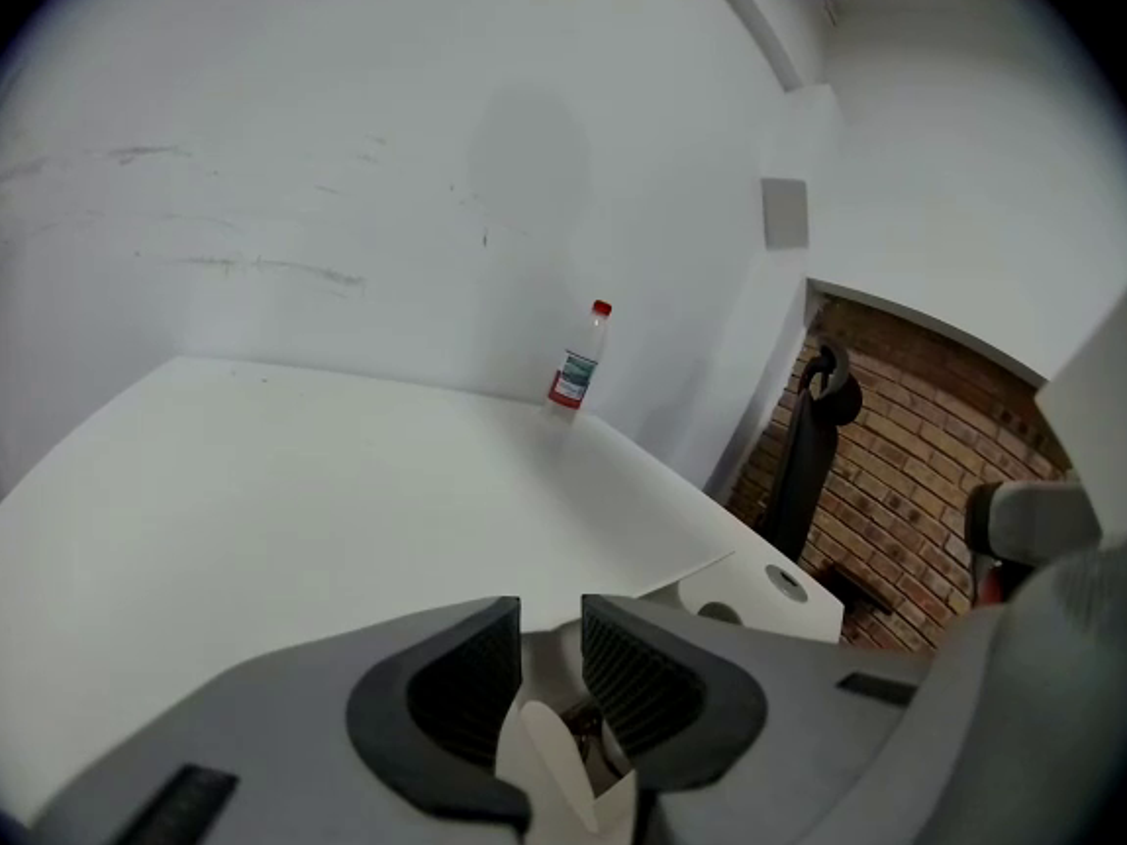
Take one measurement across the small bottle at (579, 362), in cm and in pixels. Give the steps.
True size ≈ 20.5 cm
Edges: (560, 406), (606, 302)
Apparent size = √((606 − 560)² + (406 − 302)²) = 114 px
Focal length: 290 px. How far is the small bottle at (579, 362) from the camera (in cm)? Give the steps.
Depth = focal length × true size / apparent size = 290 × 20.5 / 114 = 52.1 cm
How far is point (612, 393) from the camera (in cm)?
73.9
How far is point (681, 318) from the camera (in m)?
0.735
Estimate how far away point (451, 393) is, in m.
0.506
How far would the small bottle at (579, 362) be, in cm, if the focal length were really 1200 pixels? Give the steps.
Depth = focal length × true size / apparent size = 1200 × 20.5 / 114 = 215.8 cm
